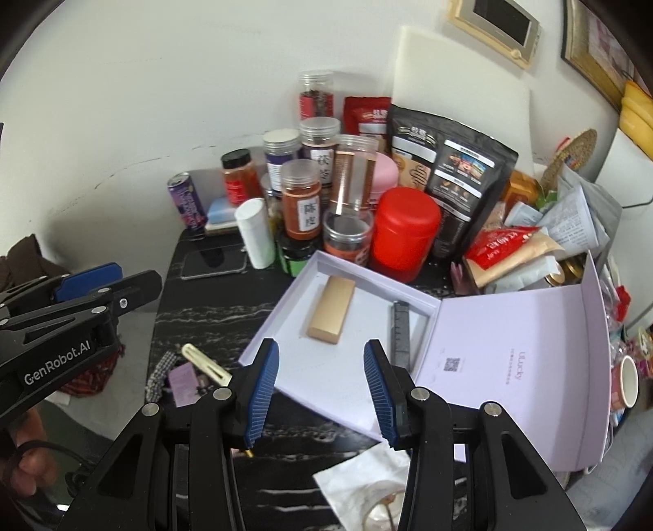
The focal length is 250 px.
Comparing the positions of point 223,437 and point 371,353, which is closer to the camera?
point 223,437

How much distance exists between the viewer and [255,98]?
35.7cm

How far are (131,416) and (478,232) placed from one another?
99.2 centimetres

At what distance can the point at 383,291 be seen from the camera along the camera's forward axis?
1.342 ft

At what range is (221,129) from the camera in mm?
394

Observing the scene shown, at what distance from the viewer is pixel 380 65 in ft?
1.045

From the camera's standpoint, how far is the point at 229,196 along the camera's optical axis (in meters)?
0.459

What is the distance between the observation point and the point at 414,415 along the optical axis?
6.9cm

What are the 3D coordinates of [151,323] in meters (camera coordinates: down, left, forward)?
(0.153, 0.579, 0.707)

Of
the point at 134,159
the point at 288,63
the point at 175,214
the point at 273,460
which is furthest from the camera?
the point at 175,214

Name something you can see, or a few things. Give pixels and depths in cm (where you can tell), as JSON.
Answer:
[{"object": "cup", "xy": [629, 380]}, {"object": "black pouch", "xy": [451, 180], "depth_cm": 34.4}, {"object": "open lavender box", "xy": [286, 368], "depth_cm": 35.8}, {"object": "red canister", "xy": [404, 233], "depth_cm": 34.2}]

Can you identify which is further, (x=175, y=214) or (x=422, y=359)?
(x=175, y=214)

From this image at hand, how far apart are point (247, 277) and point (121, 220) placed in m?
0.428

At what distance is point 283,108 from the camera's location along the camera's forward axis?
0.381 m

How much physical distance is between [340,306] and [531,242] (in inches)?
13.44

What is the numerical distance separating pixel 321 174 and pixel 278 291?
0.707 ft

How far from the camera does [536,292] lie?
237mm

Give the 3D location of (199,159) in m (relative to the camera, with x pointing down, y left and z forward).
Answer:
(-0.246, 0.252, 0.436)
